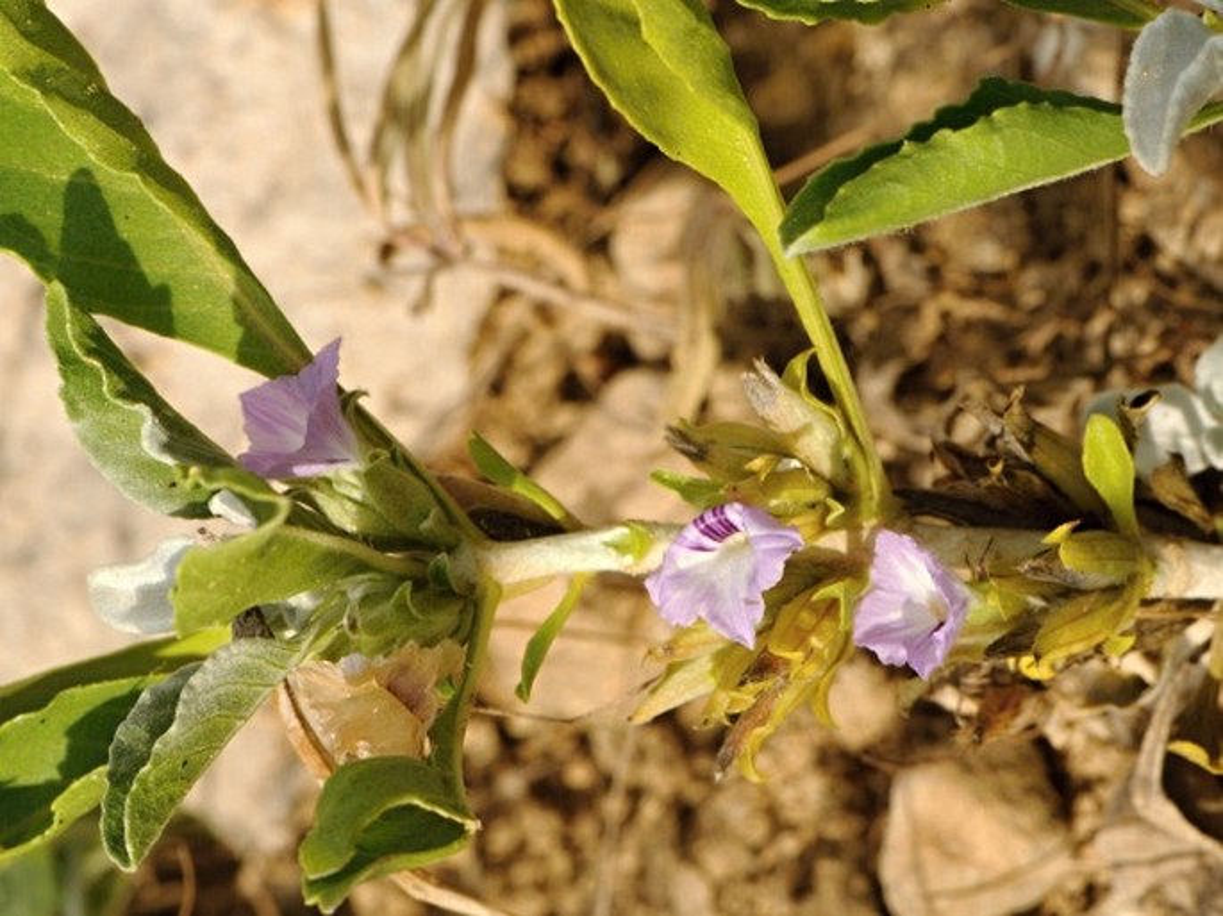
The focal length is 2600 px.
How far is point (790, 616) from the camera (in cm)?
25.8
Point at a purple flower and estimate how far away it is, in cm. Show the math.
Pixel: (723, 570)
Edges: (666, 620), (779, 522)
Size in pixels = sqrt((779 - 666)^2 + (620 - 522)^2) = 150 px
True size ≈ 1.4 cm
Depth = focal length * true size / size in pixels = 2600 * 1.4 / 150 = 24.3 cm
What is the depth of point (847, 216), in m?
0.239
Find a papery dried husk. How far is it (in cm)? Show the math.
Pixel: (366, 706)
Edges: (288, 732), (461, 663)
Size in pixels = sqrt((461 - 288)^2 + (732 - 663)^2) = 186 px
True size ≈ 1.8 cm
Depth = focal length * true size / size in pixels = 2600 * 1.8 / 186 = 25.2 cm
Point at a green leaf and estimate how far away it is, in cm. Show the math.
Pixel: (261, 559)
Edges: (175, 581), (397, 561)
Size in pixels = sqrt((397 - 175)^2 + (581 - 561)^2) = 223 px
True size ≈ 2.0 cm
Depth = focal length * true size / size in pixels = 2600 * 2.0 / 223 = 23.3 cm
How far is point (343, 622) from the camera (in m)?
0.254
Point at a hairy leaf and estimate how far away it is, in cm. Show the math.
Pixel: (183, 738)
Edges: (102, 838), (263, 640)
Size in pixels = sqrt((263 - 102)^2 + (838 - 640)^2) = 255 px
True size ≈ 2.4 cm
Depth = focal length * true size / size in pixels = 2600 * 2.4 / 255 = 24.5 cm
